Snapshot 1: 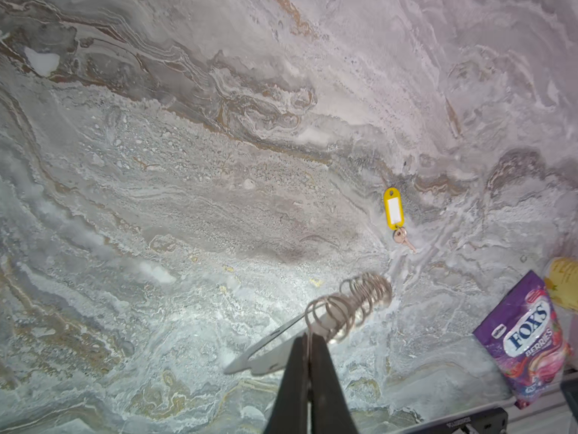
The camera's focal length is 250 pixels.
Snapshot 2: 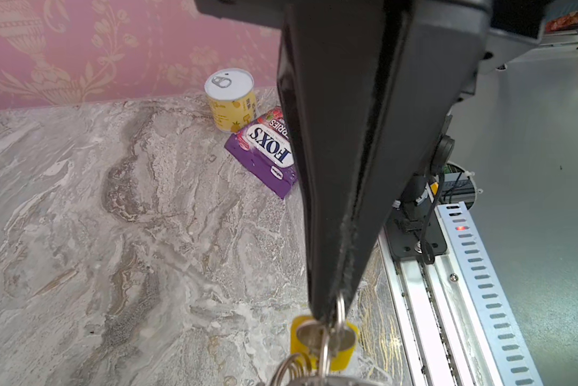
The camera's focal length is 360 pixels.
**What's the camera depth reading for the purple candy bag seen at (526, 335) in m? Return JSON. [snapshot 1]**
{"answer_m": 0.372}

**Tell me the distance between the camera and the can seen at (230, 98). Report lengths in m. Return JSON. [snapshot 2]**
{"answer_m": 0.535}

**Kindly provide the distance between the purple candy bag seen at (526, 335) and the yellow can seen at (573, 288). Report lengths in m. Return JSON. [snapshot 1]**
{"answer_m": 0.095}

